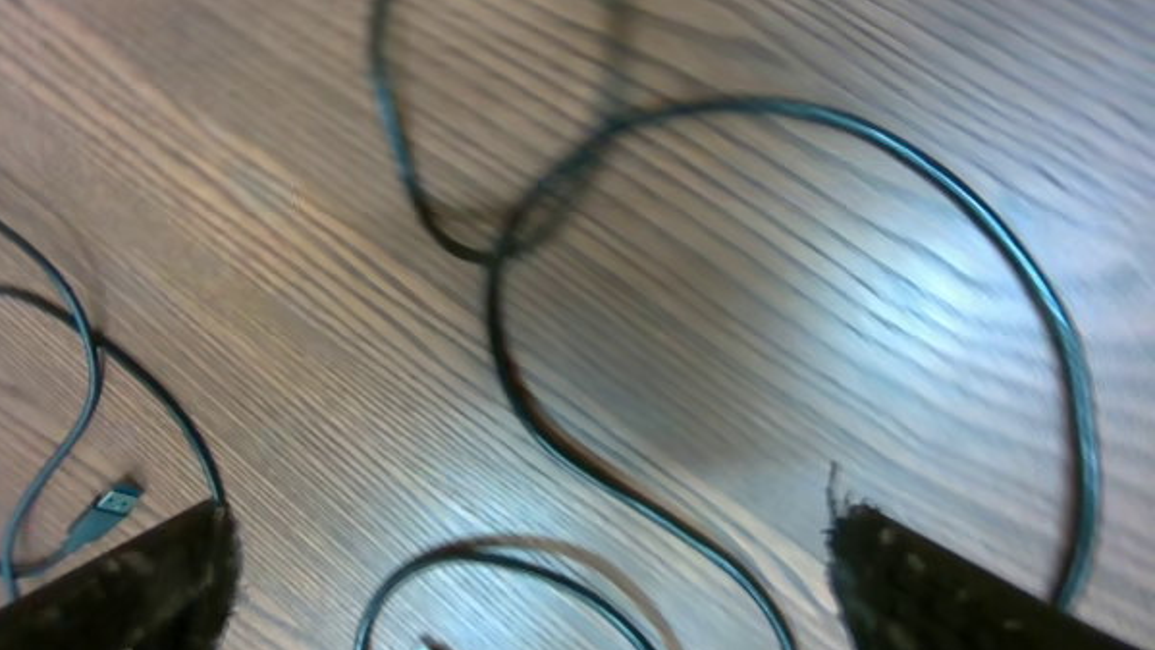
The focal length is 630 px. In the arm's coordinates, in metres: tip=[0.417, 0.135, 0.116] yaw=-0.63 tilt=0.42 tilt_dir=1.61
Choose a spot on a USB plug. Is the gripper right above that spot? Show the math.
USB plug: pixel (105, 515)
Going straight down, the gripper lands at: (632, 370)
Offset right in the image: about -0.236 m
Offset up in the image: about -0.085 m
Image right, in the arm's axes = (cos(yaw), sin(yaw)) = (cos(-0.63), sin(-0.63)) = (0.808, -0.589)
Image up, in the arm's axes = (-sin(yaw), cos(yaw)) = (0.589, 0.808)
Move = offset right * image right + offset up * image up = -0.236 * (0.808, -0.589) + (-0.085) * (0.589, 0.808) = (-0.241, 0.070) m
Goal = tip + move = (0.417, 0.135) + (-0.241, 0.070) = (0.176, 0.205) m
Distance to move = sqrt((-0.241)^2 + 0.070^2) = 0.251 m
Lined up (within 0.02 m)? 0.251 >= 0.02, so no
